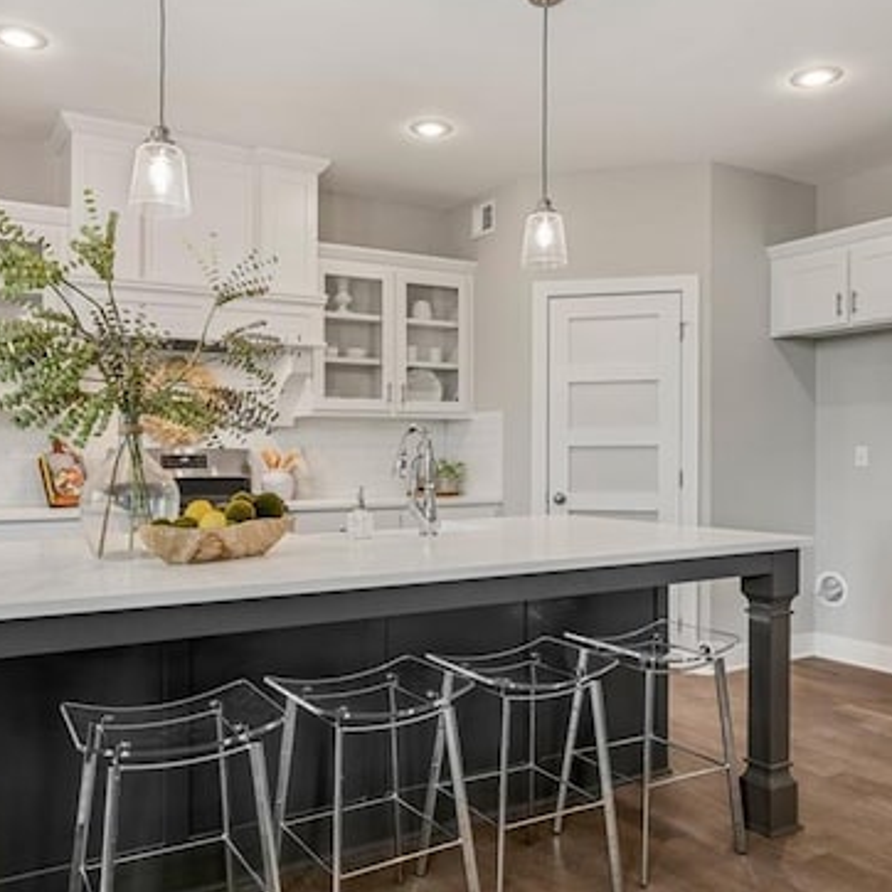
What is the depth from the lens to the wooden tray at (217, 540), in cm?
224.1
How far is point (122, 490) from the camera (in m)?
2.350
